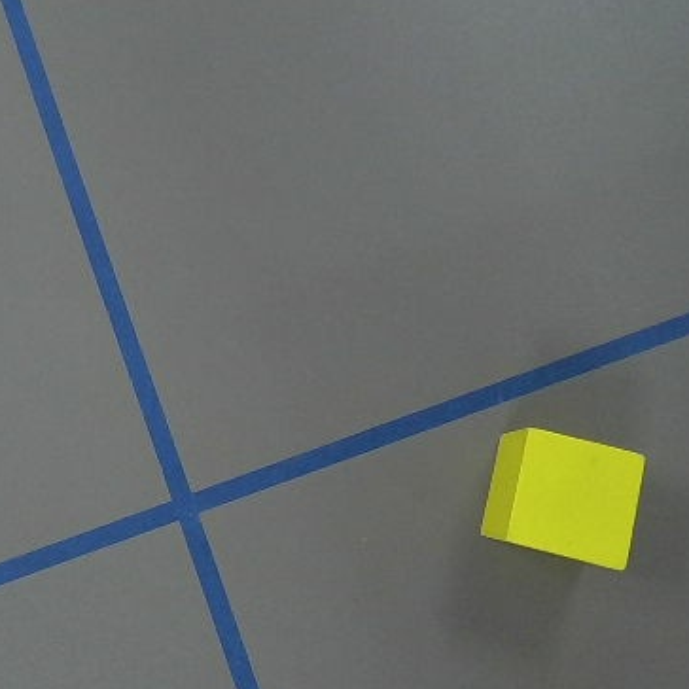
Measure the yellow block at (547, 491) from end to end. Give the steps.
Actual span ≈ 6.0 cm
Edge pixels: (493, 479), (635, 512)
Span in pixels = √((635 − 493)² + (512 − 479)²) = 146 px
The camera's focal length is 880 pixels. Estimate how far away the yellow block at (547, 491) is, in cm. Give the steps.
Depth = focal length × actual span / span in pixels = 880 × 6.0 / 146 = 36.2 cm
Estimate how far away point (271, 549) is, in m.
0.420
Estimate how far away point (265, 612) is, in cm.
41.6
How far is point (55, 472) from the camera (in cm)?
43.1
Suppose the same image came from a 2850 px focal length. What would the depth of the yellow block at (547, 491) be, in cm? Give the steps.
Depth = focal length × actual span / span in pixels = 2850 × 6.0 / 146 = 117.1 cm
